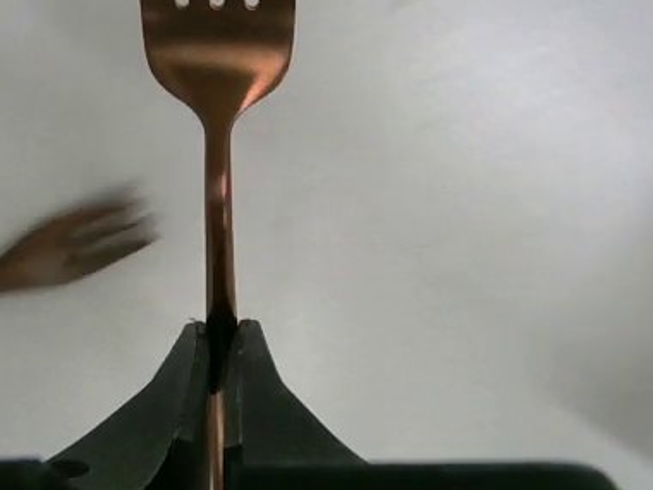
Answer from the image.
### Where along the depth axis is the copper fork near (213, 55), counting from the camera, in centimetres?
12.5 centimetres.

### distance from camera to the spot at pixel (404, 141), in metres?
0.243 metres.

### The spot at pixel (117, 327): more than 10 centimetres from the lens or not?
Yes.

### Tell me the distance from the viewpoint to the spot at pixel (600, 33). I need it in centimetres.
23.9 centimetres.

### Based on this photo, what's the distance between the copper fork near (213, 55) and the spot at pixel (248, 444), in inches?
3.0 inches.

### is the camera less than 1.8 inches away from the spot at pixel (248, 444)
No.

